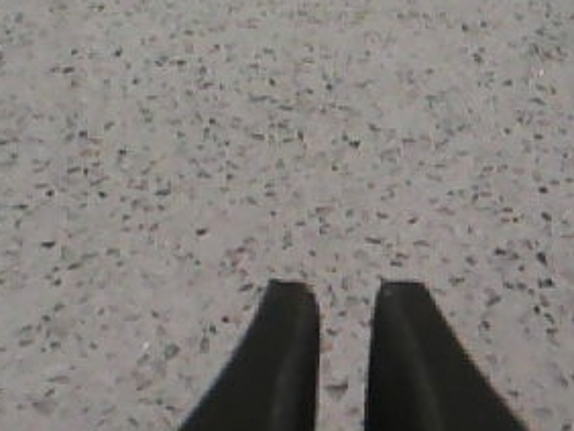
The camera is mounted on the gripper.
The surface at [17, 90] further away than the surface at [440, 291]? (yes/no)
yes
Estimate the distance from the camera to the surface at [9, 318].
7 in
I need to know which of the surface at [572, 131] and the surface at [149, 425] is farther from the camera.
the surface at [572, 131]
